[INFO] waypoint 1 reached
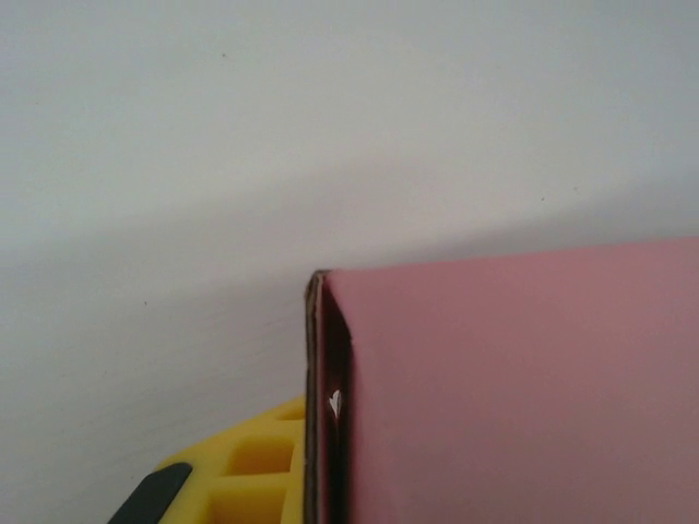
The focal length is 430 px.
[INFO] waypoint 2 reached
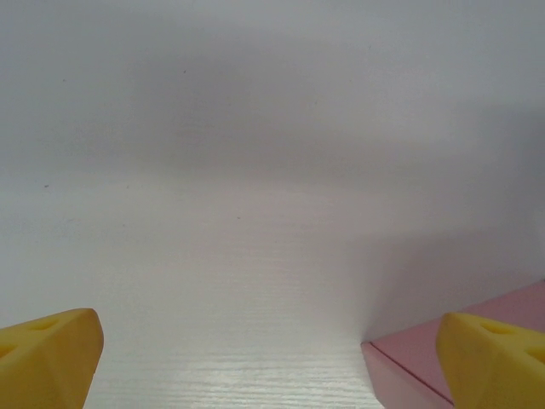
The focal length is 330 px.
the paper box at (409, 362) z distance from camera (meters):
0.178
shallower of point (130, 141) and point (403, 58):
point (130, 141)
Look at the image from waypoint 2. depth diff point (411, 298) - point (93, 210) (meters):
0.035
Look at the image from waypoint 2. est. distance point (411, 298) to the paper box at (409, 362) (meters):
0.058
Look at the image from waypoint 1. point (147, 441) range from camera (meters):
0.121
